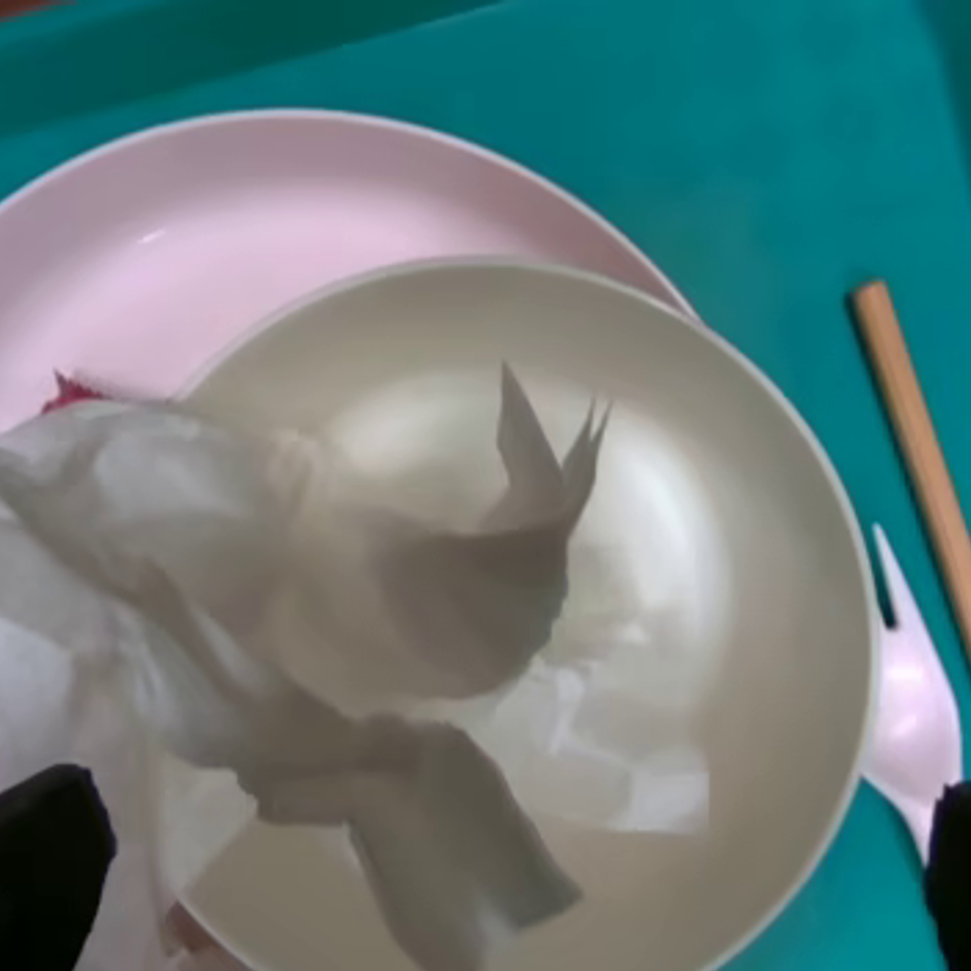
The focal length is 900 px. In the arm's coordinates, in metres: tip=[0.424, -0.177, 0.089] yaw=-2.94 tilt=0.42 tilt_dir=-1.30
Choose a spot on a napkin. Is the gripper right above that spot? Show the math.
Napkin: pixel (122, 564)
Where the gripper would land: (526, 666)
Offset right in the picture: about -0.060 m
Offset up in the picture: about 0.022 m
Picture right, in the arm's axes = (cos(yaw), sin(yaw)) = (cos(-2.94), sin(-2.94)) = (-0.980, -0.200)
Picture up, in the arm's axes = (-sin(yaw), cos(yaw)) = (0.200, -0.980)
Move = offset right * picture right + offset up * picture up = -0.060 * (-0.980, -0.200) + 0.022 * (0.200, -0.980) = (0.063, -0.010) m
Target = tip + move = (0.424, -0.177) + (0.063, -0.010) = (0.487, -0.187) m
Length of the move = sqrt(0.063^2 + (-0.010)^2) = 0.064 m
Lined up (within 0.02 m)? 0.064 >= 0.02, so no
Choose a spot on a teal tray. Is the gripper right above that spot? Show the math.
Teal tray: pixel (823, 147)
Where the gripper would land: (526, 666)
Offset right in the picture: about 0.056 m
Offset up in the picture: about 0.101 m
Picture right, in the arm's axes = (cos(yaw), sin(yaw)) = (cos(-2.94), sin(-2.94)) = (-0.980, -0.200)
Picture up, in the arm's axes = (-sin(yaw), cos(yaw)) = (0.200, -0.980)
Move = offset right * picture right + offset up * picture up = 0.056 * (-0.980, -0.200) + 0.101 * (0.200, -0.980) = (-0.035, -0.110) m
Target = tip + move = (0.424, -0.177) + (-0.035, -0.110) = (0.389, -0.287) m
Length of the move = sqrt((-0.035)^2 + (-0.110)^2) = 0.115 m
Lined up (within 0.02 m)? 0.115 >= 0.02, so no
